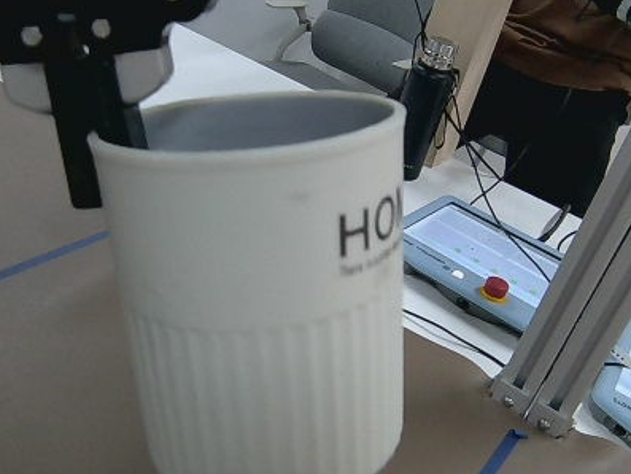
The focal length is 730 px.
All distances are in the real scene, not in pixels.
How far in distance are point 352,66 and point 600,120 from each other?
3.661 feet

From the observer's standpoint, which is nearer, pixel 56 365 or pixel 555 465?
pixel 56 365

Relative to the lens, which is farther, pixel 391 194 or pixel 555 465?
pixel 555 465

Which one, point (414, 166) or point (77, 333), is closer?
point (77, 333)

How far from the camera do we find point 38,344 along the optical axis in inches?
21.40

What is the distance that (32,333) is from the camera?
55.2 centimetres

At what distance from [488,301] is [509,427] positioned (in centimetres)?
31.6

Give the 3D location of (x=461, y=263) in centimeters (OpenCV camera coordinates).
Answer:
(19.1, 3.4, 96.4)

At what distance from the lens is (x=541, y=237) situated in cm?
111.1

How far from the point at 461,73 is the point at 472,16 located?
91 millimetres

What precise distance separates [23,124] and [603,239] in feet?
2.059

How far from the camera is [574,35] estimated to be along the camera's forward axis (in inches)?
58.81

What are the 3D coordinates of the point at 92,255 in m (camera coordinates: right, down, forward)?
(-0.198, 0.016, 0.652)

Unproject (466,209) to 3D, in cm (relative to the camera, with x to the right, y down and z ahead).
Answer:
(22.6, -4.2, 110.7)

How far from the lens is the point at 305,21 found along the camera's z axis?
101.73 inches

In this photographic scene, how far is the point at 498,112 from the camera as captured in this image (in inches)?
62.74

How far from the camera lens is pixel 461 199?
3.960 feet

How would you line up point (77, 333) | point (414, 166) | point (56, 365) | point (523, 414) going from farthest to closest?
1. point (414, 166)
2. point (523, 414)
3. point (77, 333)
4. point (56, 365)

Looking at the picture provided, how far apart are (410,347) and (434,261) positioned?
1.022 ft

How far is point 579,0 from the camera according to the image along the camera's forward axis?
4.829 feet

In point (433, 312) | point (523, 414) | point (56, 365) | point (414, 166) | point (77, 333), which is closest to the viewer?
point (56, 365)

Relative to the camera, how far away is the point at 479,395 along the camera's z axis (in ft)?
2.034

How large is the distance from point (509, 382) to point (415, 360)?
0.082 m
